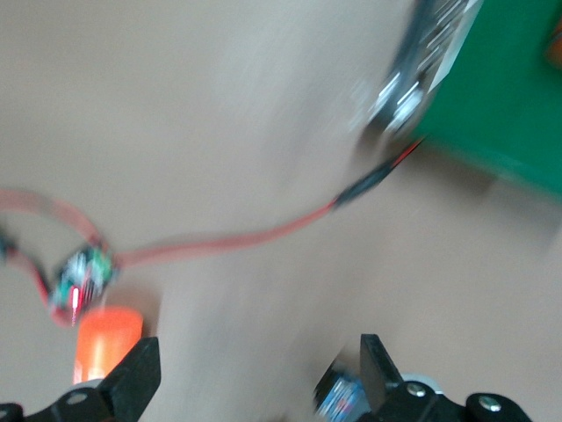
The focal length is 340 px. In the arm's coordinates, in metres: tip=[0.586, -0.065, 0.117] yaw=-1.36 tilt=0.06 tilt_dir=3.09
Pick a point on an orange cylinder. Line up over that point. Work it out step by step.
Orange cylinder: pixel (110, 330)
Where the gripper would land: (273, 267)
Offset right in the picture ≈ -0.127 m
Offset up in the picture ≈ -0.038 m
Picture right, in the arm's axes = (cos(yaw), sin(yaw)) = (cos(-1.36), sin(-1.36)) = (0.209, -0.978)
Picture up, in the arm's axes = (-sin(yaw), cos(yaw)) = (0.978, 0.209)
Move = offset right × picture right + offset up × picture up = -0.127 × (0.209, -0.978) + (-0.038) × (0.978, 0.209) = (-0.064, 0.116) m
Target = tip + move = (0.586, -0.065) + (-0.064, 0.116) = (0.522, 0.051) m
Length of the move = √((-0.064)² + 0.116²) = 0.132 m
Already lined up (within 0.02 m)? 0.132 ≥ 0.02, so no
